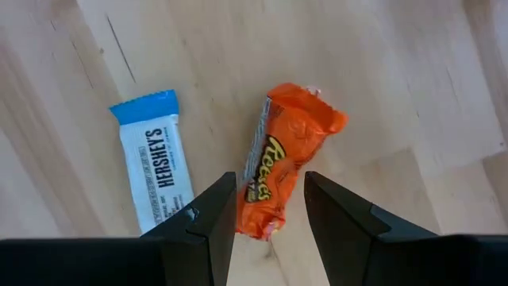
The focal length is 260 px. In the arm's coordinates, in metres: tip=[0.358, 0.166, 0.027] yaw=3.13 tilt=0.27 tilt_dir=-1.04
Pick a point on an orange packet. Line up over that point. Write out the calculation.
Orange packet: at (285, 159)
Spot straight below the gripper: (278, 179)
Gap right in the picture ≈ 0.003 m
Gap up in the picture ≈ 0.009 m
Picture right, in the arm's axes = (cos(yaw), sin(yaw)) = (cos(3.13), sin(3.13)) = (-1.000, 0.012)
Picture up, in the arm's axes = (-sin(yaw), cos(yaw)) = (-0.012, -1.000)
Move = gap right × picture right + gap up × picture up = 0.003 × (-1.000, 0.012) + 0.009 × (-0.012, -1.000) = (-0.003, -0.009) m
Goal = tip + move = (0.358, 0.166) + (-0.003, -0.009) = (0.355, 0.157) m
Length of the move = √((-0.003)² + (-0.009)²) = 0.009 m
Lined up before moving (within 0.02 m)? 0.009 < 0.02, so yes
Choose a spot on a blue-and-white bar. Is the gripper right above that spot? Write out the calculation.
Blue-and-white bar: at (159, 162)
Spot straight below the gripper: (278, 179)
Gap right in the picture ≈ -0.062 m
Gap up in the picture ≈ 0.004 m
Picture right, in the arm's axes = (cos(yaw), sin(yaw)) = (cos(3.13), sin(3.13)) = (-1.000, 0.012)
Picture up, in the arm's axes = (-sin(yaw), cos(yaw)) = (-0.012, -1.000)
Move = gap right × picture right + gap up × picture up = -0.062 × (-1.000, 0.012) + 0.004 × (-0.012, -1.000) = (0.062, -0.005) m
Goal = tip + move = (0.358, 0.166) + (0.062, -0.005) = (0.420, 0.161) m
Length of the move = √(0.062² + (-0.005)²) = 0.062 m
Lined up (within 0.02 m)? 0.062 ≥ 0.02, so no
